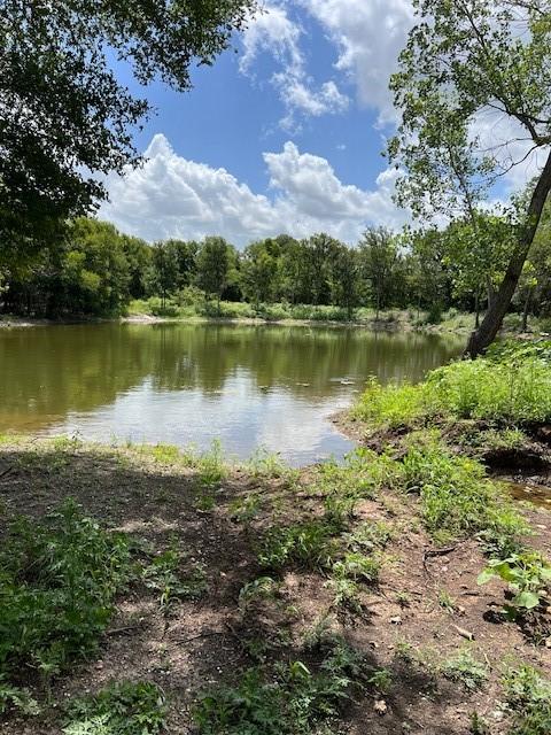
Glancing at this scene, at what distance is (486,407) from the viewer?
30.1ft

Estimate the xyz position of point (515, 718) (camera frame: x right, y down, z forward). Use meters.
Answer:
(1.29, 1.88, 2.82)

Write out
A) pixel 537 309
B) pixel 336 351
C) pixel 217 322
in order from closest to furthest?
1. pixel 336 351
2. pixel 537 309
3. pixel 217 322

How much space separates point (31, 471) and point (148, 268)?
73242mm

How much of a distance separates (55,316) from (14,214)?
49.4 metres

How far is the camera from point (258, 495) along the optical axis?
628cm

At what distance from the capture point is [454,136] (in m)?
13.6

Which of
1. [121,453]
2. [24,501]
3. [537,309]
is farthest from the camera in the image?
[537,309]

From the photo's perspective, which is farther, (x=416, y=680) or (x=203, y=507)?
(x=203, y=507)

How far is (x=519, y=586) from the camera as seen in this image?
405 centimetres

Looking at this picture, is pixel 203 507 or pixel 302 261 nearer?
pixel 203 507

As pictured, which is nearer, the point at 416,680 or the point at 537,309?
the point at 416,680

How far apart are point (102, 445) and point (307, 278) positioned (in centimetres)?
7140

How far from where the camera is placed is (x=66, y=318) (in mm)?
54031

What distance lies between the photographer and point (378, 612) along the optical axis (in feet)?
12.6

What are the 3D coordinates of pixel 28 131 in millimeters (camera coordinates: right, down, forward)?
(-3556, -3391, 7570)

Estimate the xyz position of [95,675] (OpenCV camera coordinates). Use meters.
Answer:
(-0.98, 1.67, 2.86)

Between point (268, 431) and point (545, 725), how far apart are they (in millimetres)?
10202

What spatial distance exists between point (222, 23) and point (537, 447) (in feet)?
27.9

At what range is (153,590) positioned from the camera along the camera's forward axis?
3801 millimetres

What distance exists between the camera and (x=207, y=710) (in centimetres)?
266

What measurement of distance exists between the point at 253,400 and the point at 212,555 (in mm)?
12280

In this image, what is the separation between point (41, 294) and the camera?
52.0 meters
